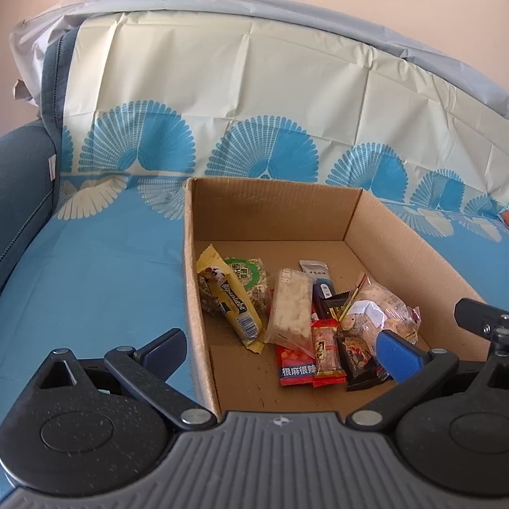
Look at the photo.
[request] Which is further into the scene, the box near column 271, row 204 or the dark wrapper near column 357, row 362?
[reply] the box
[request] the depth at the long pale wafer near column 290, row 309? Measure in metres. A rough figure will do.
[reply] 0.30 metres
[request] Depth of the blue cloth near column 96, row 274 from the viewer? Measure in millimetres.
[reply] 358 millimetres
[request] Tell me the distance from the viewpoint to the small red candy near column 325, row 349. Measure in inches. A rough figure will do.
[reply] 11 inches
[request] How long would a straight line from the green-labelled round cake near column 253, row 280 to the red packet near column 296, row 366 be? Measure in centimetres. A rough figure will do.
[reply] 12 centimetres
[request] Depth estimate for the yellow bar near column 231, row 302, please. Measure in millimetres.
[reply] 290 millimetres
